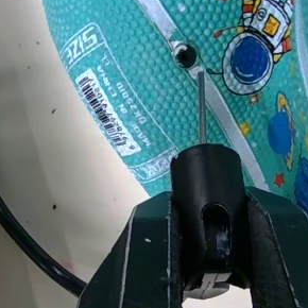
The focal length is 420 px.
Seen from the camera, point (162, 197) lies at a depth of 9.6 cm.
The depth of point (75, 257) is 21.1 cm.
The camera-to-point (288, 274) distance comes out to 6.5 cm.
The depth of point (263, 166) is 13.2 cm.
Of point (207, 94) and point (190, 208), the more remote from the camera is point (207, 94).
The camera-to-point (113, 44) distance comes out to 12.5 cm.
